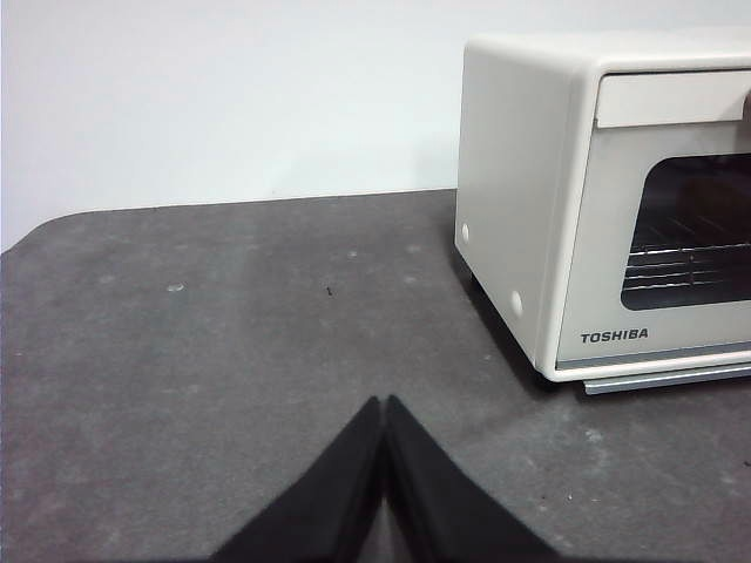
Input: fingertips—the oven located at (552, 199) distance? Reply in plain English.
Output: About 20 cm from the oven located at (552, 199).
